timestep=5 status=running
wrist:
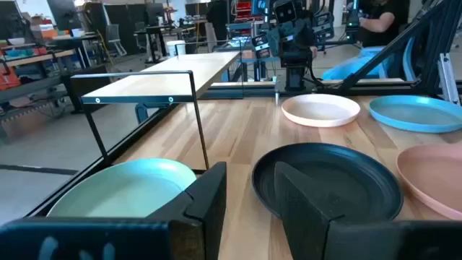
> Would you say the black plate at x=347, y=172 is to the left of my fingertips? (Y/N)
N
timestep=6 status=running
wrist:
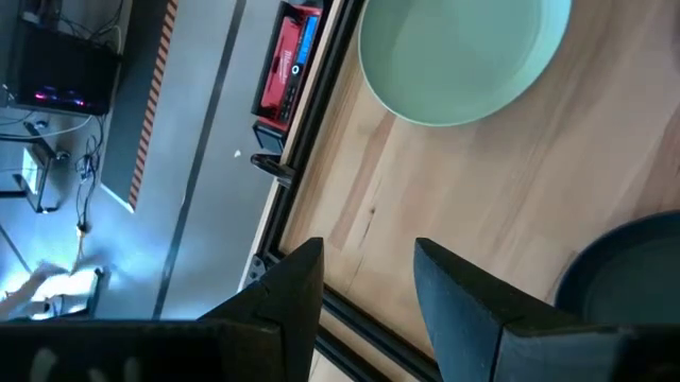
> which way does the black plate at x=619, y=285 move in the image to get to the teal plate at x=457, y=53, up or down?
up
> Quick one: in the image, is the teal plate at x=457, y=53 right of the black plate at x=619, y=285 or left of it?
left
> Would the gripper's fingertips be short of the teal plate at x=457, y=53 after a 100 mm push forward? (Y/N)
Y
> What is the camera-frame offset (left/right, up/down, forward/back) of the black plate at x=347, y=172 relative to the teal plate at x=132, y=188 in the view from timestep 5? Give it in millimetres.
right 349 mm / up 29 mm / back 17 mm
